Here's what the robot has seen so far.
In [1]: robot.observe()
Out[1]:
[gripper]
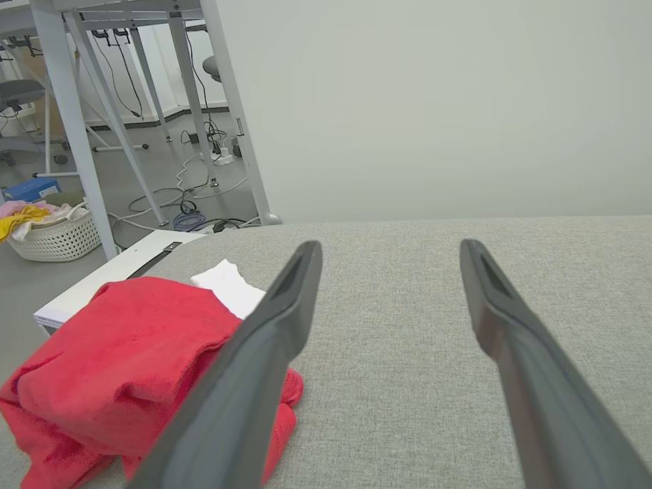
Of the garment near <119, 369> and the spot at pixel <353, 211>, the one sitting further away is the spot at pixel <353, 211>.
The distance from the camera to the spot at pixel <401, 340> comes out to 28.8 cm.
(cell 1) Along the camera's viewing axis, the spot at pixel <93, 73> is 117.0 cm out.
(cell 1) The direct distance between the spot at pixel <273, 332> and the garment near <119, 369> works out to 15.7 cm.
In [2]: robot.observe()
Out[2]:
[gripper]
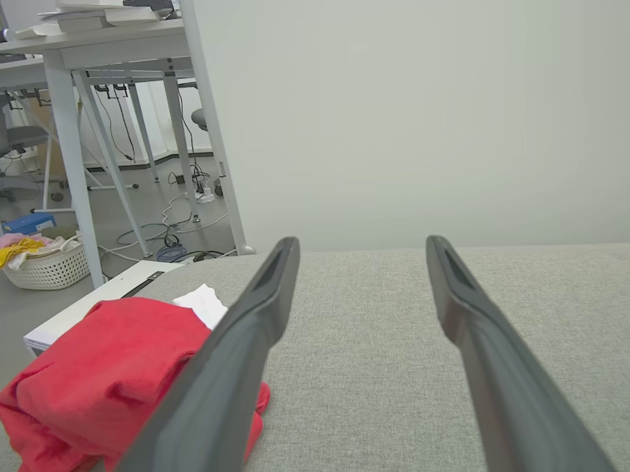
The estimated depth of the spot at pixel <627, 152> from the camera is 53.8 cm.
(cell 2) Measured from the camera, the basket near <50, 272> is 119.4 cm away.
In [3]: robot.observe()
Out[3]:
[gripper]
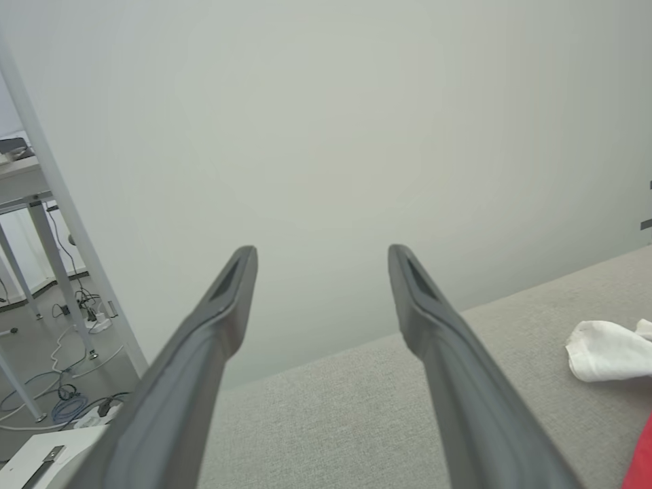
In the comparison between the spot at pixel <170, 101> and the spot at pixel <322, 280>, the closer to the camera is the spot at pixel <170, 101>.
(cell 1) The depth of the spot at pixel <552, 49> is 48.5 cm.
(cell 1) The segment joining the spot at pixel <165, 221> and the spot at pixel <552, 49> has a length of 135.5 cm.
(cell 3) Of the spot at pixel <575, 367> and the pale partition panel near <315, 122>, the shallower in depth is the spot at pixel <575, 367>.
